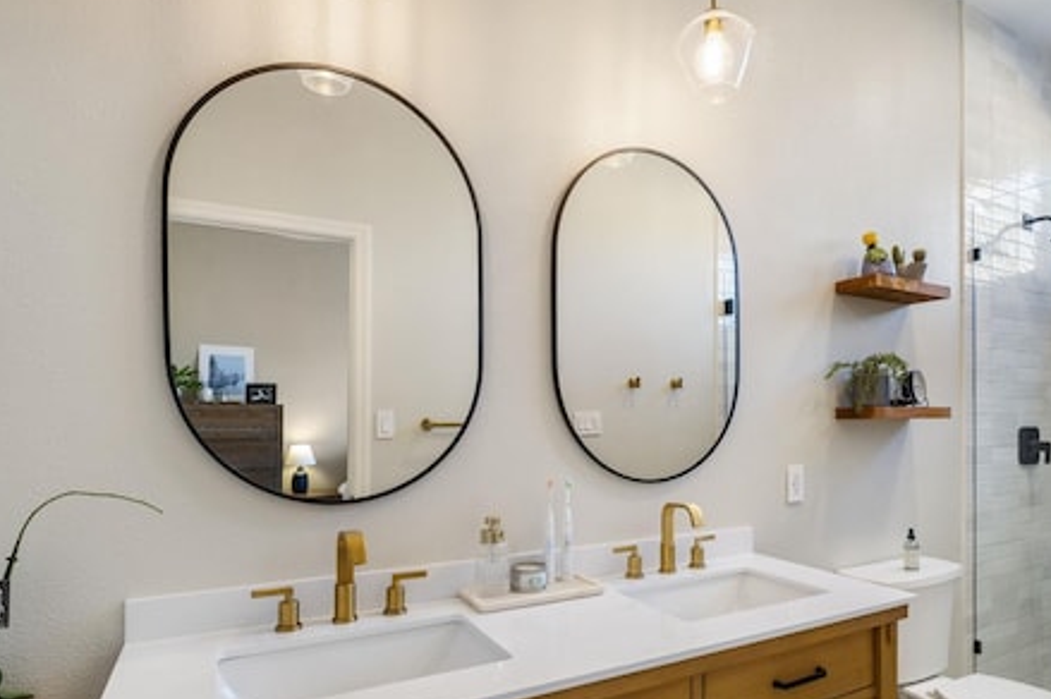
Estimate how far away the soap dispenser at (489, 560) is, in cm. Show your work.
Edge pixels: (491, 515), (491, 595)
Real size ≈ 18.9 cm
Size in the image = 595 - 515 = 80 px
Focal length ≈ 680 px
Distance = focal length × real size / size in the image = 680 × 18.9 / 80 = 160.6 cm
